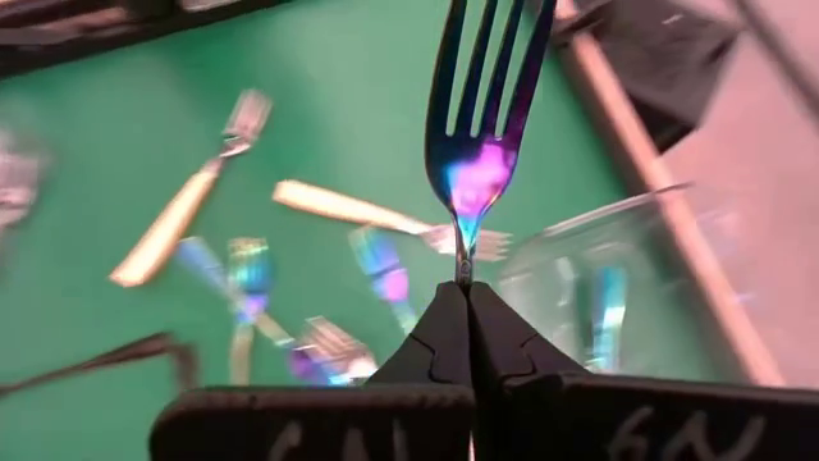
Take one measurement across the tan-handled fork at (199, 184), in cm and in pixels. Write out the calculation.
Real size ≈ 21.6 cm
Edge pixels: (125, 286), (264, 96)
Apparent size = √((264 − 125)² + (286 − 96)²) = 235 px
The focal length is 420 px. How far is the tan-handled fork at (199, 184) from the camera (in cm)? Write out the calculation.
Distance = focal length × real size ÷ apparent size = 420 × 21.6 ÷ 235 = 38.6 cm
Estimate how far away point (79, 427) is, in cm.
32.6
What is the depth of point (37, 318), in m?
0.348
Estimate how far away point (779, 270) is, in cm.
117.7
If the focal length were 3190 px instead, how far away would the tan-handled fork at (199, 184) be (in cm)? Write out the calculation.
Distance = focal length × real size ÷ apparent size = 3190 × 21.6 ÷ 235 = 293.2 cm
